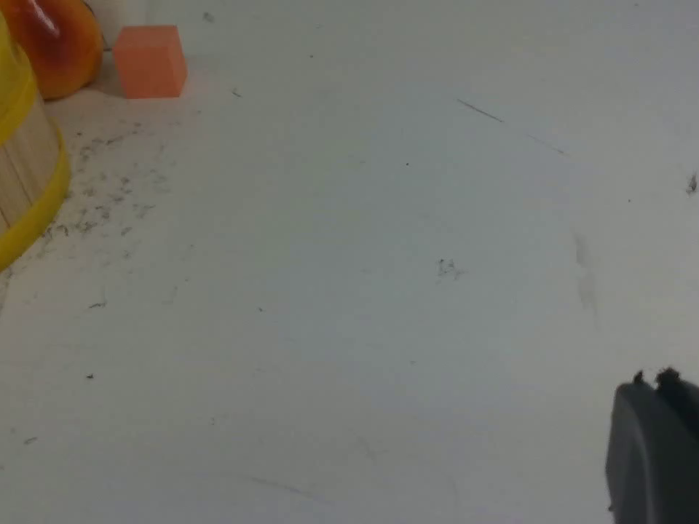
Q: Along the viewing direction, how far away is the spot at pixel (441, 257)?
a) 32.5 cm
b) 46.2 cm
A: a
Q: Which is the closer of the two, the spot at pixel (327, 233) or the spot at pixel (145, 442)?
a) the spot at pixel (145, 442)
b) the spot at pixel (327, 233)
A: a
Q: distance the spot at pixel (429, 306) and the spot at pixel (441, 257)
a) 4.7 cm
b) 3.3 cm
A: b
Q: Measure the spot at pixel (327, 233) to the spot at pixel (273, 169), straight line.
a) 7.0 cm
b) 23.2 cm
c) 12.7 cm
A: a
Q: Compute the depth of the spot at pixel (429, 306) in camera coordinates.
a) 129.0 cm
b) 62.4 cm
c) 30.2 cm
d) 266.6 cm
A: c
